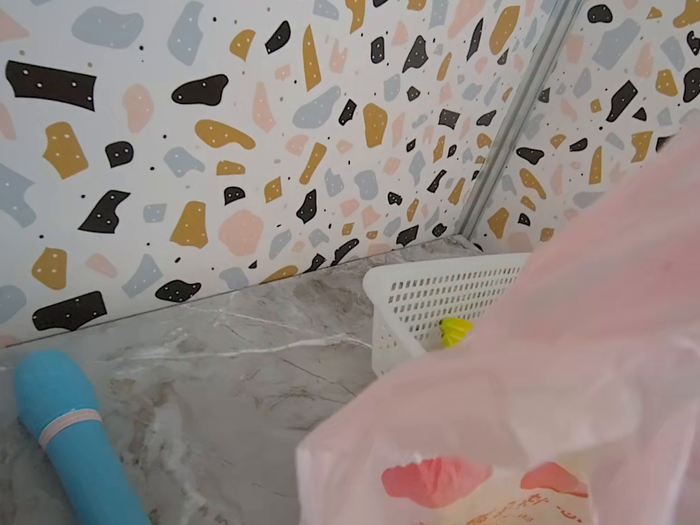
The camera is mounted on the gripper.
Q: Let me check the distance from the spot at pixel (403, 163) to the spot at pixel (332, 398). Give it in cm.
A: 34.9 cm
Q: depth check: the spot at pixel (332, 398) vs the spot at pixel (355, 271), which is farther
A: the spot at pixel (355, 271)
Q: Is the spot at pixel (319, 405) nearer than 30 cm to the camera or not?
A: no
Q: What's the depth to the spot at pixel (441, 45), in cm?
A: 60.6 cm
